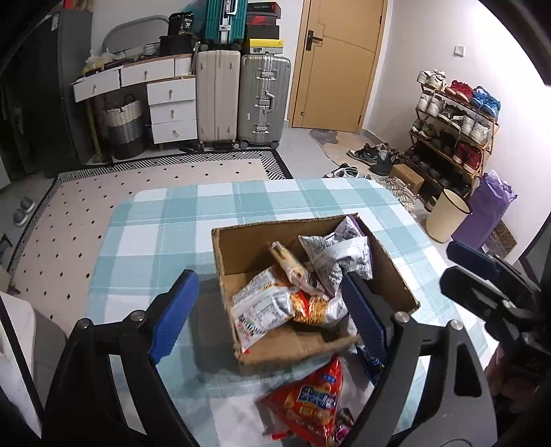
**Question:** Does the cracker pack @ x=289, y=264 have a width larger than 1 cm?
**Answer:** Yes

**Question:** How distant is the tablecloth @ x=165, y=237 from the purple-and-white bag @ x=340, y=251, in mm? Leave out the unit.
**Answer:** 285

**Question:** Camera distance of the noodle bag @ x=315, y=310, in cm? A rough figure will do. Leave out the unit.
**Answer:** 22

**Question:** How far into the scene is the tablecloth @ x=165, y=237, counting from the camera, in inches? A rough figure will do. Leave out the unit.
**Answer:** 13

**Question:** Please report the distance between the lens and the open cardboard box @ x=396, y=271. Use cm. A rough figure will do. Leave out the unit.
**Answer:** 21

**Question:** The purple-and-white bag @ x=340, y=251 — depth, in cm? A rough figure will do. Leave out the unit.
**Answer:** 22

